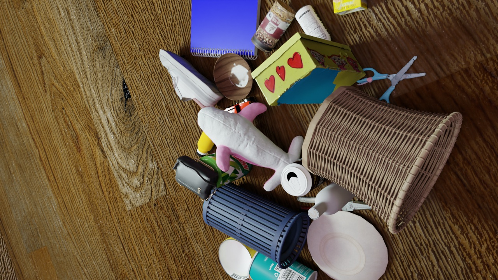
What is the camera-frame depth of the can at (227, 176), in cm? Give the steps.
Edges: (216, 182), (252, 166)
Actual span across the view ≈ 10.1 cm
Apparent span = √((252 − 216)² + (182 − 166)²) = 39 px
Focal length ≈ 360 px
Depth = focal length × actual span ÷ apparent span = 360 × 10.1 ÷ 39 = 93.2 cm
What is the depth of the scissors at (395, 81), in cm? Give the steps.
Edges: (356, 82), (425, 73)
Actual span across the view ≈ 13.9 cm
Apparent span = √((425 − 356)² + (82 − 73)²) = 70 px
Depth = focal length × actual span ÷ apparent span = 360 × 13.9 ÷ 70 = 71.5 cm
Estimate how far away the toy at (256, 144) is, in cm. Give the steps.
Edges: (198, 113), (298, 158)
Actual span across the view ≈ 26.7 cm
Apparent span = √((298 − 198)² + (158 − 113)²) = 110 px
Depth = focal length × actual span ÷ apparent span = 360 × 26.7 ÷ 110 = 87.4 cm
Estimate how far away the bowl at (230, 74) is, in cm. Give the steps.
Edges: (233, 53), (233, 100)
Actual span across the view ≈ 11.9 cm
Apparent span = 100 − 53 = 47 px
Depth = focal length × actual span ÷ apparent span = 360 × 11.9 ÷ 47 = 91.1 cm
